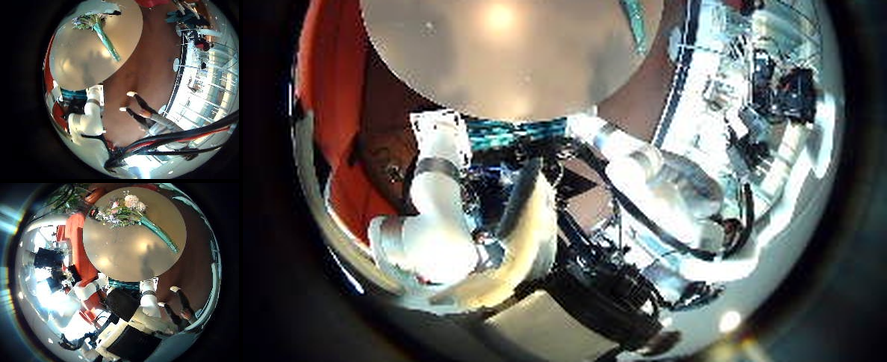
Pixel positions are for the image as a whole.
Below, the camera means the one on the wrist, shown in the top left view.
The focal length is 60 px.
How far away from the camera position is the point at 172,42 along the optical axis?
175.5 cm

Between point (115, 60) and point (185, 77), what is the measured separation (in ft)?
10.09

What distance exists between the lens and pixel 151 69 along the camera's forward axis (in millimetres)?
1508

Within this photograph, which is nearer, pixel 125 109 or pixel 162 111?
pixel 125 109

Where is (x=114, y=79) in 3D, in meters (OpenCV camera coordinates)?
(-0.582, 0.012, 1.054)

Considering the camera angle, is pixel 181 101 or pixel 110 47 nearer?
pixel 110 47

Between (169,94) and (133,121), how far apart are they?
6.670 feet

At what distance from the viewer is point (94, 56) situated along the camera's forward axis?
0.779 ft

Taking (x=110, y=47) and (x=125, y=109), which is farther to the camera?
(x=125, y=109)

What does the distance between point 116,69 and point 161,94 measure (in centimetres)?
205.0

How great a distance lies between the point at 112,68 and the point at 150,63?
1.24m

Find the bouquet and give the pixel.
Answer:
(101, 33)

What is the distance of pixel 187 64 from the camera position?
7.123 feet

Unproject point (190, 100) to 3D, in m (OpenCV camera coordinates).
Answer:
(3.027, 1.376, 2.746)

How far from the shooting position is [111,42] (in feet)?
0.80

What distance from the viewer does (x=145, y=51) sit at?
4.206ft

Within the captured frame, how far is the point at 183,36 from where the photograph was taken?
1.91 m

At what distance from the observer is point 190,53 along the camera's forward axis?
195.0cm
